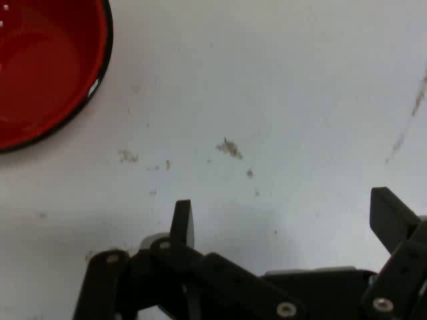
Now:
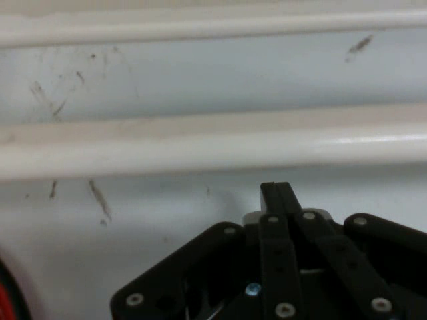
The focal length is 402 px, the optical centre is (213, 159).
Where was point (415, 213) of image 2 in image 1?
out of view
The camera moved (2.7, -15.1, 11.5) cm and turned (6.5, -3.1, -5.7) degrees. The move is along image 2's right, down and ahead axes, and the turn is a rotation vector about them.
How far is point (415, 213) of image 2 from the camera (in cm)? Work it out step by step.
Match in image 1: out of view, so can't triangulate
Estimated depth ~ 22.7 cm
